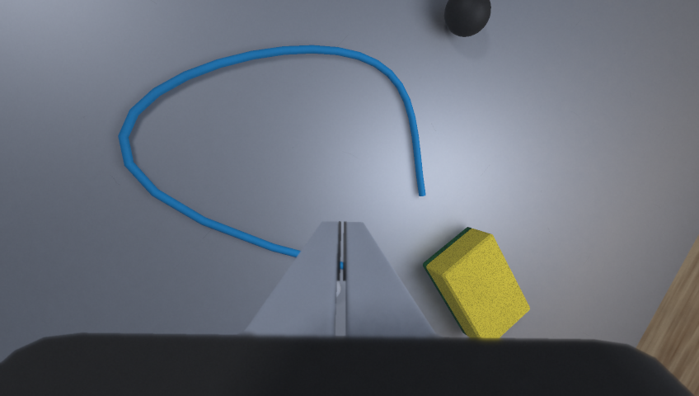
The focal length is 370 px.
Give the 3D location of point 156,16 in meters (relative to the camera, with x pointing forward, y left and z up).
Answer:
(0.266, 0.140, 0.131)

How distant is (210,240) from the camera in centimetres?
29.7

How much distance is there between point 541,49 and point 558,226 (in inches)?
7.69

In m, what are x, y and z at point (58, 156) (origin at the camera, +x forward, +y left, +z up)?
(0.256, 0.203, 0.029)

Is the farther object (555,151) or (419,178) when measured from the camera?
(555,151)

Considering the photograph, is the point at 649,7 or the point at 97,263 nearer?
the point at 97,263

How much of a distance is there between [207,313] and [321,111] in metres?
0.193

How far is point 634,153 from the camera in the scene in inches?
17.74

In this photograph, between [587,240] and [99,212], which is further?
[587,240]

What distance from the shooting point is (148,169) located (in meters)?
0.276

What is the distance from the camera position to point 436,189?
36.2 cm

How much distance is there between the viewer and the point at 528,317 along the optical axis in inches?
16.72

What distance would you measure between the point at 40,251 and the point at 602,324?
59.2 cm

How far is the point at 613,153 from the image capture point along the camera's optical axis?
1.440ft

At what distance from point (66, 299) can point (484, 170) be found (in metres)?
0.377

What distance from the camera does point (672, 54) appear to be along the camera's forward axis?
0.452 meters

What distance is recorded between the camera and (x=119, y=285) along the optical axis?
279 millimetres
